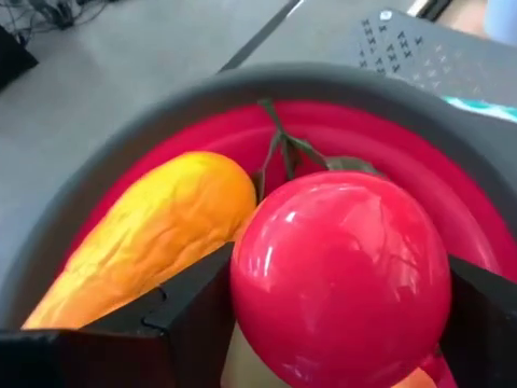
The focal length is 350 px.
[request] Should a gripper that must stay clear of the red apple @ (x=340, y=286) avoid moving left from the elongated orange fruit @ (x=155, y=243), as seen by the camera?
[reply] No.
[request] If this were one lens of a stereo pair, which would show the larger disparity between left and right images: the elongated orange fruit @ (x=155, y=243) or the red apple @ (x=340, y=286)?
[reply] The red apple.
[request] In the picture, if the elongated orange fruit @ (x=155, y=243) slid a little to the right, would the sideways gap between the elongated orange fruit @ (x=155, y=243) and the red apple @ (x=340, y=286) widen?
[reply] No.
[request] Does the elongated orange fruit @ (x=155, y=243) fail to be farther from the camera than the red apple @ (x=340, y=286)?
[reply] No.
